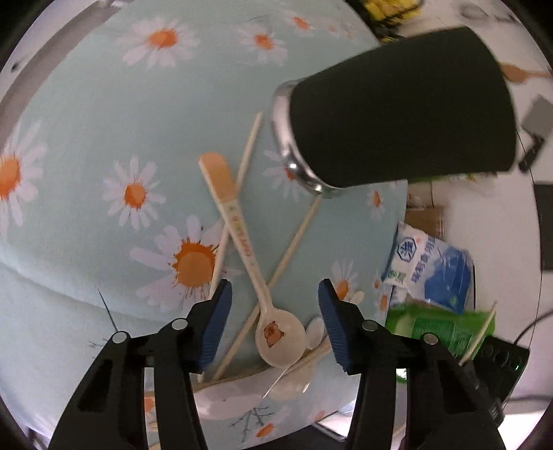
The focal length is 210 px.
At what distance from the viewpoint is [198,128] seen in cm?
11.0

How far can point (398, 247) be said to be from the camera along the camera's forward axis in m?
0.298

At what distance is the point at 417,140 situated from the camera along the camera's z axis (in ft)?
0.300

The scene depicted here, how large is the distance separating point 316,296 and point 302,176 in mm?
102

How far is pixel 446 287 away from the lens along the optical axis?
253mm

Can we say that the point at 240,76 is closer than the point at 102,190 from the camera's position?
No

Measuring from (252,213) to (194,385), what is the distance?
12.2cm

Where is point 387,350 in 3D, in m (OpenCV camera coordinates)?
(0.040, 0.043, 0.061)

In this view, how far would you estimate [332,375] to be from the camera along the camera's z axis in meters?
0.206

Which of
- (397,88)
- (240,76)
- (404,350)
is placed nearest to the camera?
(404,350)

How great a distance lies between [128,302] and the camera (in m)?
0.085

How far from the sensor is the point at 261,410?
0.139 meters

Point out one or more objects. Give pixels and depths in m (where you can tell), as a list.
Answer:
- black utensil cup (401, 121): 0.091 m
- daisy tablecloth (103, 138)
- green packet (439, 325): 0.249 m

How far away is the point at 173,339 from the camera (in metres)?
0.065

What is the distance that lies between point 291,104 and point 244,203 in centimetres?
8.5

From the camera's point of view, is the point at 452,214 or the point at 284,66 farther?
the point at 452,214

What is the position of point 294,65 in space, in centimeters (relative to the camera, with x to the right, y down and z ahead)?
(1.6, -16.3, 16.3)

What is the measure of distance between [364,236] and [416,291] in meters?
0.162
